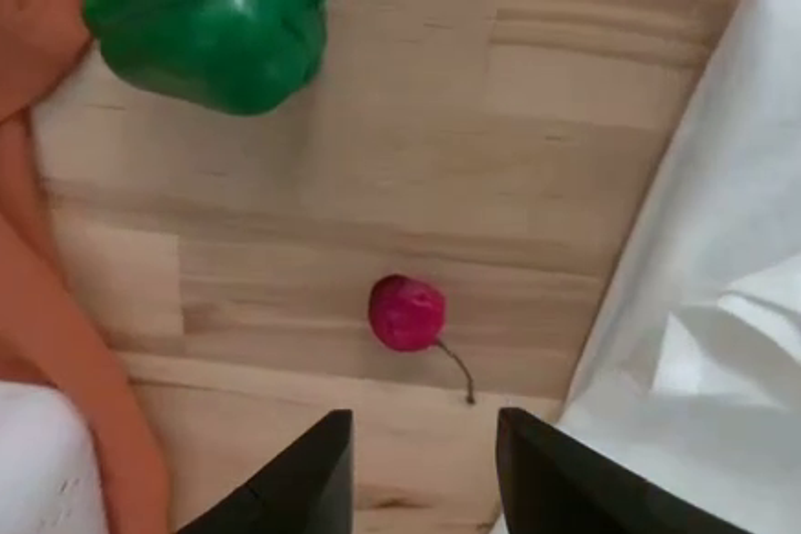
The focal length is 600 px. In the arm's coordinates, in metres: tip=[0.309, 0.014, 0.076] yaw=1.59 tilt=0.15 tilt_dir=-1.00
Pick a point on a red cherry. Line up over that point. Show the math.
Red cherry: at (407, 303)
Going straight down, the gripper lands at: (446, 275)
Offset right in the image ≈ -0.011 m
Offset up in the image ≈ -0.004 m
Image right, in the arm's axes = (cos(yaw), sin(yaw)) = (cos(1.59), sin(1.59)) = (-0.019, 1.000)
Image up, in the arm's axes = (-sin(yaw), cos(yaw)) = (-1.000, -0.019)
Move = offset right × image right + offset up × image up = -0.011 × (-0.019, 1.000) + (-0.004) × (-1.000, -0.019) = (0.004, -0.011) m
Goal = tip + move = (0.309, 0.014) + (0.004, -0.011) = (0.313, 0.003) m
Distance to move = √(0.004² + (-0.011)²) = 0.012 m
Lined up before moving (within 0.02 m)? 0.012 < 0.02, so yes
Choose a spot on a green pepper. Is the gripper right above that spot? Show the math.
Green pepper: at (224, 54)
Going straight down, the gripper lands at: (446, 275)
Offset right in the image ≈ -0.049 m
Offset up in the image ≈ 0.063 m
Image right, in the arm's axes = (cos(yaw), sin(yaw)) = (cos(1.59), sin(1.59)) = (-0.019, 1.000)
Image up, in the arm's axes = (-sin(yaw), cos(yaw)) = (-1.000, -0.019)
Move = offset right × image right + offset up × image up = -0.049 × (-0.019, 1.000) + 0.063 × (-1.000, -0.019) = (-0.062, -0.050) m
Goal = tip + move = (0.309, 0.014) + (-0.062, -0.050) = (0.247, -0.036) m
Distance to move = √((-0.062)² + (-0.050)²) = 0.080 m
Lined up (within 0.02 m)? 0.080 ≥ 0.02, so no
